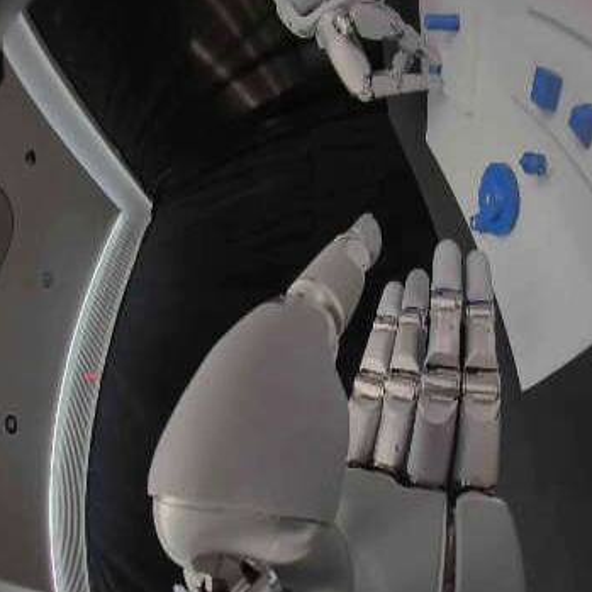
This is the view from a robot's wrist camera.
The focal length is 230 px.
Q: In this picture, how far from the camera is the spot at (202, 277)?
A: 34.2 inches
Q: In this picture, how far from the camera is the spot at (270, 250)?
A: 30.5 inches
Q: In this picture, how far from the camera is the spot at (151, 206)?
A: 53.2 inches
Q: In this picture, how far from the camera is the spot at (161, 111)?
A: 38.5 inches
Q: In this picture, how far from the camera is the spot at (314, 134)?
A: 37.4 inches
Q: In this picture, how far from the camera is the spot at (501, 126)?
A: 5.5 inches
